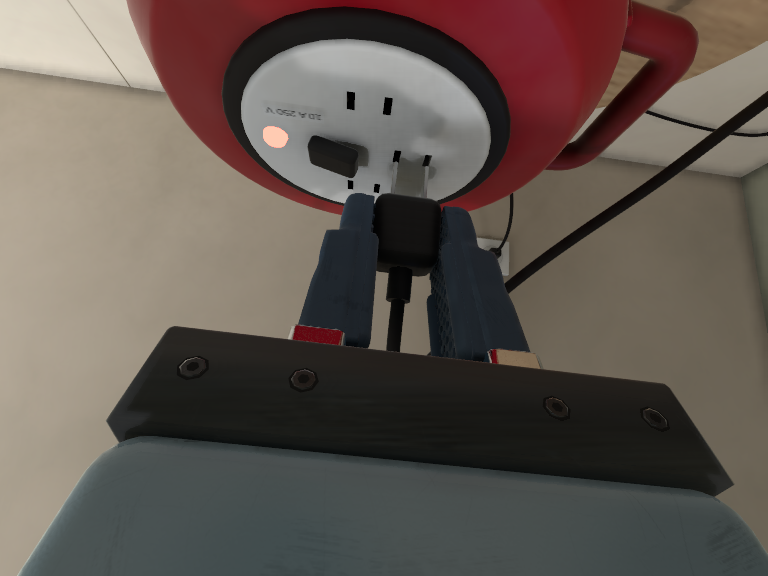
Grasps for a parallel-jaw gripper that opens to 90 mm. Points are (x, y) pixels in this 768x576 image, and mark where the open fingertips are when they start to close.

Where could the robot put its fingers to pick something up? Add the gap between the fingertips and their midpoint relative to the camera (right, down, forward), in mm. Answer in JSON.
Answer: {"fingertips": [[307, 164], [369, 136]], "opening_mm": 35, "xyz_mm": [-19, -55, 151]}

